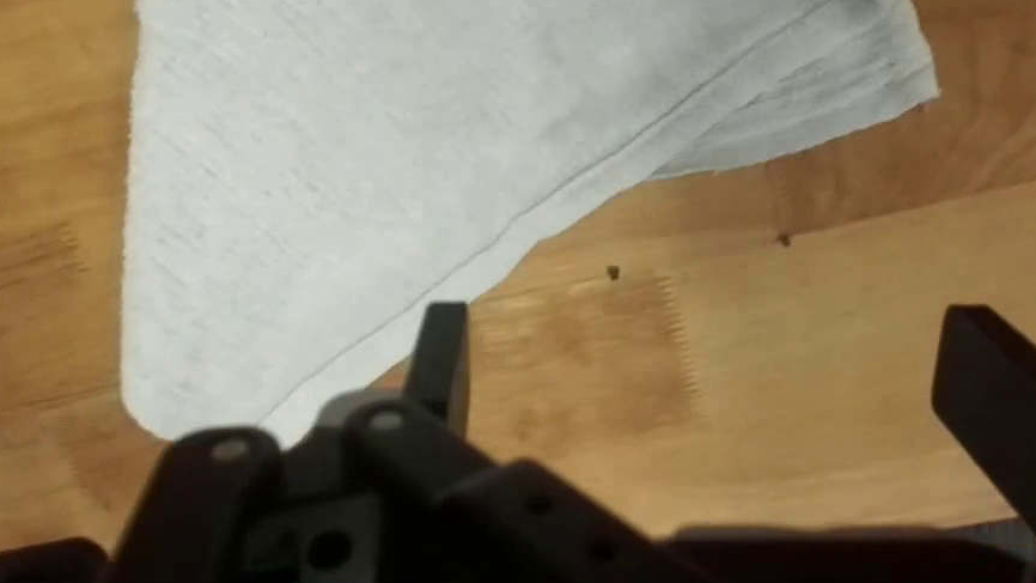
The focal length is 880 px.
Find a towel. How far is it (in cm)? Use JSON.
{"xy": [465, 53], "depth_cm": 30.5}
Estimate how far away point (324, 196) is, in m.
0.326
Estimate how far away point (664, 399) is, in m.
0.360
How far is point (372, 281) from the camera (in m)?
0.341
